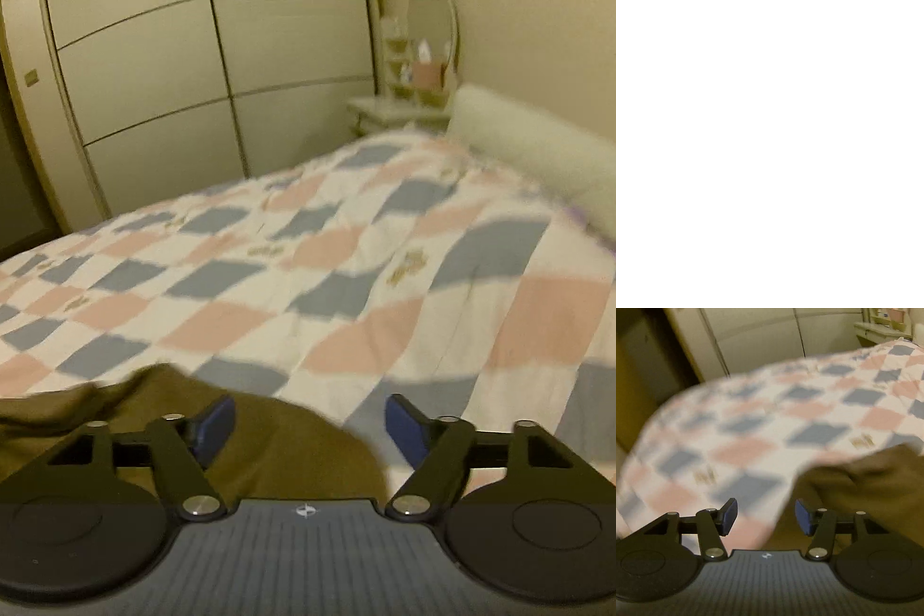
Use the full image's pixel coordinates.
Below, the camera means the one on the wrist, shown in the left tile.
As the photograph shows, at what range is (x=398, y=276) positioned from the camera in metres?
0.510

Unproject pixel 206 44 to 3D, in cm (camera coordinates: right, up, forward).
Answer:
(-52.4, 137.2, 141.3)

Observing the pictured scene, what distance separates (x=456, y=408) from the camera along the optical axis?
0.381 m

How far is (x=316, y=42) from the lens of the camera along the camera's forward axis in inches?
60.42

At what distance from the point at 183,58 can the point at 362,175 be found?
4.650 ft

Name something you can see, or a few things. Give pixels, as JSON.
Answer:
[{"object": "garment", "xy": [264, 446]}]

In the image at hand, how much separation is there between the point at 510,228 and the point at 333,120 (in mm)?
1731

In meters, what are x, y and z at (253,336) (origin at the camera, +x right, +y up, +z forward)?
(-0.088, -0.046, 0.568)

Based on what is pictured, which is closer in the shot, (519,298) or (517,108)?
(519,298)

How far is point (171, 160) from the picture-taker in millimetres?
1774

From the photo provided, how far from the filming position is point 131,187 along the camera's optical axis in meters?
1.805

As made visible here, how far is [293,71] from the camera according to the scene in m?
1.618

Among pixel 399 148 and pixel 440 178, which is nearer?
pixel 440 178

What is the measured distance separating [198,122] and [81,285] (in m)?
1.309

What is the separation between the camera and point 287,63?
5.209ft

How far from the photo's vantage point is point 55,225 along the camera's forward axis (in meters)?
2.808

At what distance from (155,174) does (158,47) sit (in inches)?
29.47

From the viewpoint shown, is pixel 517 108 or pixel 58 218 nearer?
pixel 517 108
